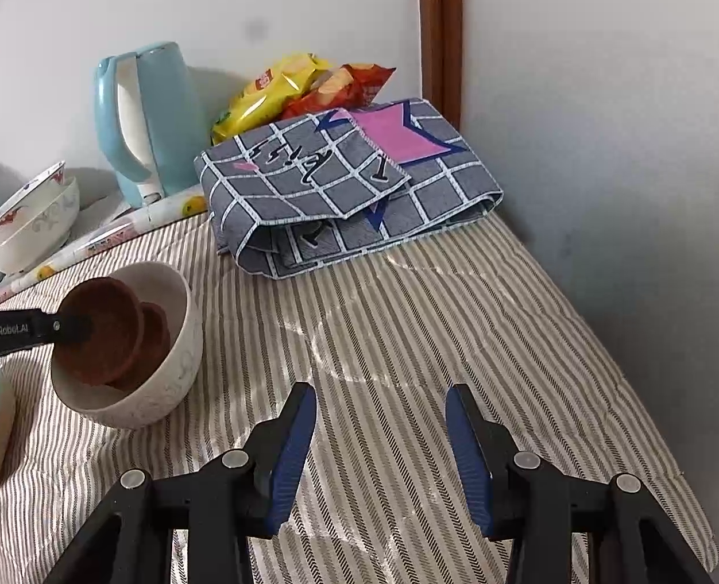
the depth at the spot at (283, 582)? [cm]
About 13.6 cm from the camera.
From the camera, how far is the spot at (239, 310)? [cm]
Roughly 26.9 cm.
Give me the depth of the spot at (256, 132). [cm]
It's about 33.7 cm away.
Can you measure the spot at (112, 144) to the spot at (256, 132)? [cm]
roughly 15.9 cm
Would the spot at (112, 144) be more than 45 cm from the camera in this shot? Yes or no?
no
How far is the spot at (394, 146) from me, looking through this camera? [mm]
I'd say 327 mm.
